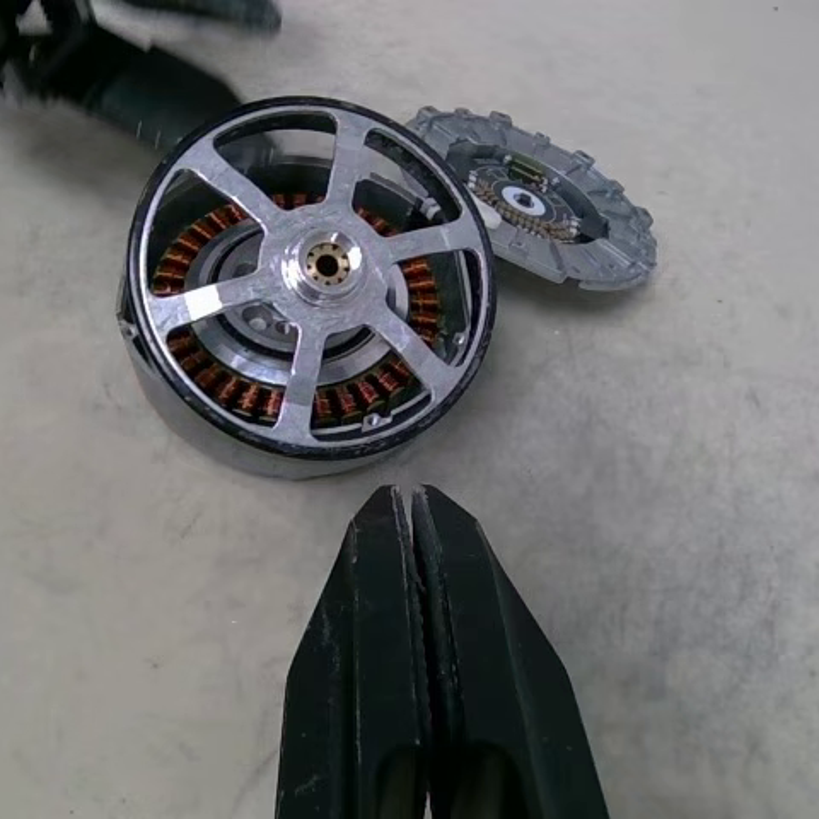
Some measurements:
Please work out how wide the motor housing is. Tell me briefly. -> The breadth of the motor housing is about 9.4cm.
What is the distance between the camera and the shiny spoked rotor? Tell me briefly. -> The distance from the camera to the shiny spoked rotor is 17.1cm.
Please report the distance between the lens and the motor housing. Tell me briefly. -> Along the camera's viewing axis, the motor housing is 15.4cm out.
